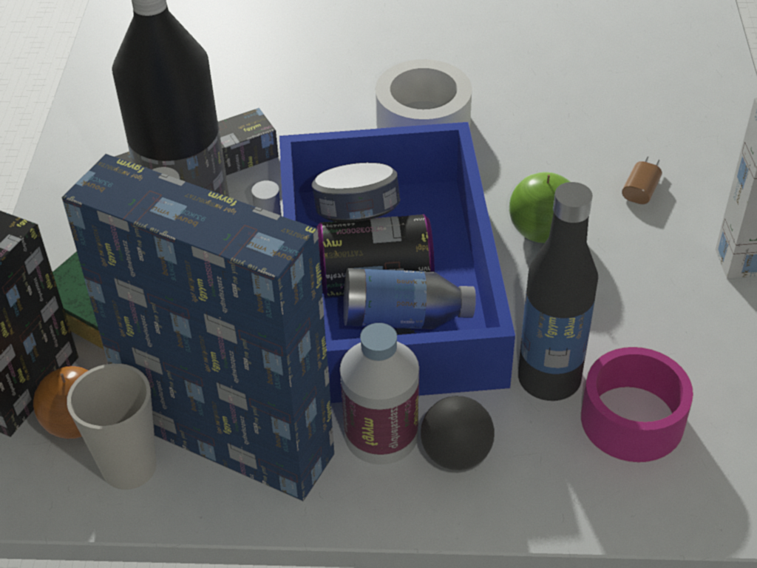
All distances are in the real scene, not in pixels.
Distance between the spot at (175, 184) and the spot at (500, 242) please
Reply in plain English.
Answer:
Approximately 450 millimeters.
How far from the camera would you say the bottle near (380, 396) is? Reply in plain English.
Answer:
I'd estimate 1014 millimeters.
Between the bottle near (380, 396) and the can near (356, 192), what's the distance? Reply in plain English.
Answer:
Straight line: 242 millimeters.
Quick one: depth of the cylinder near (267, 197)? Reply in plain English.
Answer:
Looks like 1265 millimeters.
Okay, the spot at (500, 242) versus the spot at (161, 78): which one's closer to the camera? Reply in plain English.
Answer:
The spot at (161, 78), I think.
Give the depth of the can near (356, 192) relative to the camera. Reply in plain English.
Answer:
I'd say 1172 millimeters.
From where this photo was taken, how far away is the spot at (412, 510)? Reply in plain English.
Answer:
The camera is 1049 millimeters from the spot at (412, 510).
